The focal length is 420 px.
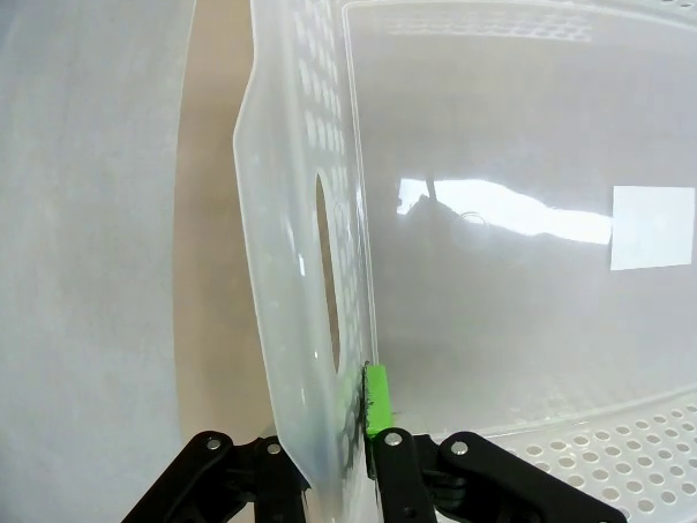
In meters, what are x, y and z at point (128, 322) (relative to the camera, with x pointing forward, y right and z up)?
(0.177, -0.104, -0.029)

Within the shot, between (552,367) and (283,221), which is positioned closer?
(283,221)

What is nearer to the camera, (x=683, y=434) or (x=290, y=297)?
(x=290, y=297)

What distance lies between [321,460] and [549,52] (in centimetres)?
16.8

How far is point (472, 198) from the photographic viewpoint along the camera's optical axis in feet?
0.52

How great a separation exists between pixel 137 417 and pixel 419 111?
200 mm

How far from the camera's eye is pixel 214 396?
0.18 m

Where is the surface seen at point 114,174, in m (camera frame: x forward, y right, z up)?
(0.162, -0.102, 0.038)

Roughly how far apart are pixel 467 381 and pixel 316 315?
113mm

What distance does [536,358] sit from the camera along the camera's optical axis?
0.564 ft

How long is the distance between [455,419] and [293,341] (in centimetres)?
12.3

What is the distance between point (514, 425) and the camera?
17.9 centimetres

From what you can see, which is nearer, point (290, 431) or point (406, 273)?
point (290, 431)

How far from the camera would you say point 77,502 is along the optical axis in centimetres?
22.2

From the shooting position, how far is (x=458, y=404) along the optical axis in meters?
0.18

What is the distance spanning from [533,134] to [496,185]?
0.03 metres

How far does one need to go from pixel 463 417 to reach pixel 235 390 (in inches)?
4.11

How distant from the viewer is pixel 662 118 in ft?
0.47

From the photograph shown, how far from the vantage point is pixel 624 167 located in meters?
0.15

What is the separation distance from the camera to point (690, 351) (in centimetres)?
16.8

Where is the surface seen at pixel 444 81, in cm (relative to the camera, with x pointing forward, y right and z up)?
(14.9, 3.7, 6.9)
